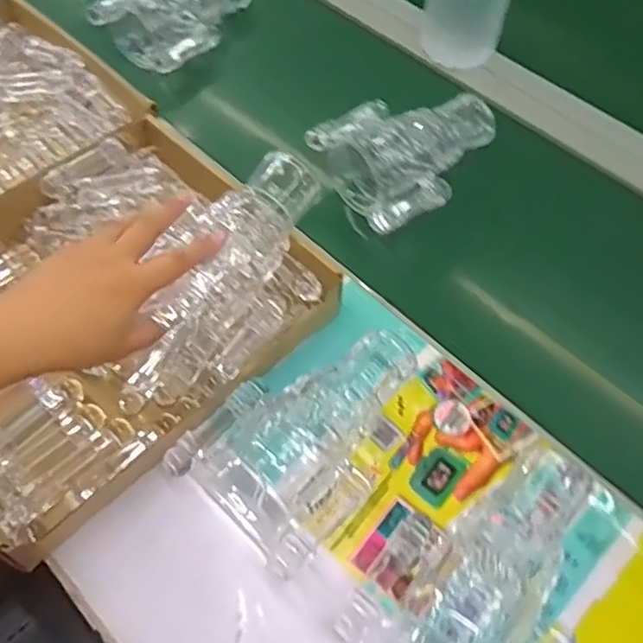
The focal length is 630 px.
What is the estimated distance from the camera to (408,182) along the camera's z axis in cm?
62.3

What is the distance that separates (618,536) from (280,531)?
0.249 m

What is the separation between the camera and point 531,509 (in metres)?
0.428

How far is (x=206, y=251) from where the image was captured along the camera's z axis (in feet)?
1.464

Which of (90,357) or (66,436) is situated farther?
(66,436)

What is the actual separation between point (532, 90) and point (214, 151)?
39.5 cm

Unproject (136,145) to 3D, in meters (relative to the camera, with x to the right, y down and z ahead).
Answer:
(-0.179, -0.170, 0.604)

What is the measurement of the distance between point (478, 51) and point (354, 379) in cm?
50.2

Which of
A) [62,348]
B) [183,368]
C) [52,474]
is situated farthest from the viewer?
[183,368]

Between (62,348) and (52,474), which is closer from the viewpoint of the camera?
(62,348)

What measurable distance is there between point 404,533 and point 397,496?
2.14 inches

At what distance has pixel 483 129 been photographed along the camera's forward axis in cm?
66.5

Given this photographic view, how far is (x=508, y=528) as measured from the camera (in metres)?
0.422

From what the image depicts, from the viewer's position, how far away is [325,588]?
0.431 m

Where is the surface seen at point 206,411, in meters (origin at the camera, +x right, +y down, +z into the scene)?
(-0.085, 0.067, 0.463)

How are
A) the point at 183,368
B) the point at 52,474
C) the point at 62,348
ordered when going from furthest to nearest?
the point at 183,368 > the point at 52,474 > the point at 62,348

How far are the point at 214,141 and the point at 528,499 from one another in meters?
0.535

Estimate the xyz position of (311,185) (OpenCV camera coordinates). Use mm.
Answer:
(-8, -112, 514)

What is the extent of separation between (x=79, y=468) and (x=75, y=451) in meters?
0.015

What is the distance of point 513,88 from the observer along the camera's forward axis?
769mm

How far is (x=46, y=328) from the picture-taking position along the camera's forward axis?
1.328 ft

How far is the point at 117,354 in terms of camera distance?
17.33 inches
